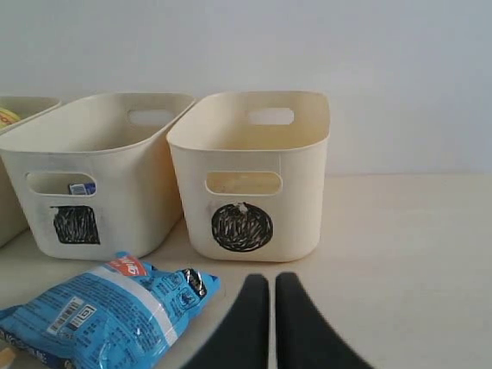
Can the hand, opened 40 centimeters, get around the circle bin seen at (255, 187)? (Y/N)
Y
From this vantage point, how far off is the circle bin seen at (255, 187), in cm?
The camera is 63.7 centimeters from the circle bin seen at (255, 187).
